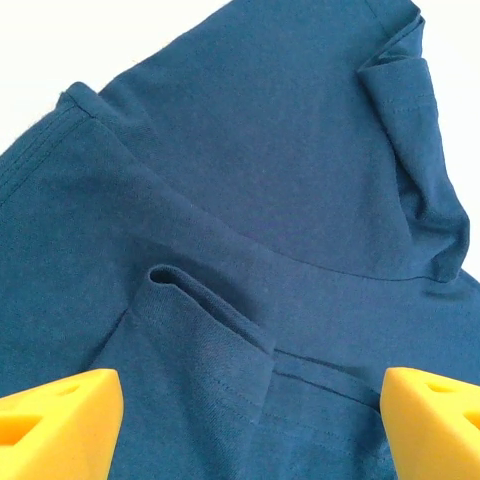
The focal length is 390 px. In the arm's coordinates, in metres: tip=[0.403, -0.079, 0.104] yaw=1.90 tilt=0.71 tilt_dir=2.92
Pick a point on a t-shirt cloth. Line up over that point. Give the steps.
T-shirt cloth: at (232, 227)
Going straight down, the gripper lands at: (177, 352)
Error right in the picture ≈ 0.027 m
Error up in the picture ≈ 0.054 m
Picture right, in the arm's axes = (cos(yaw), sin(yaw)) = (cos(1.90), sin(1.90)) = (-0.323, 0.946)
Picture up, in the arm's axes = (-sin(yaw), cos(yaw)) = (-0.946, -0.323)
Move = error right × picture right + error up × picture up = 0.027 × (-0.323, 0.946) + 0.054 × (-0.946, -0.323) = (-0.060, 0.008) m
Goal = tip + move = (0.403, -0.079) + (-0.060, 0.008) = (0.343, -0.071) m
Distance to move = √((-0.060)² + 0.008²) = 0.061 m
Already lined up (within 0.02 m)? 0.061 ≥ 0.02, so no
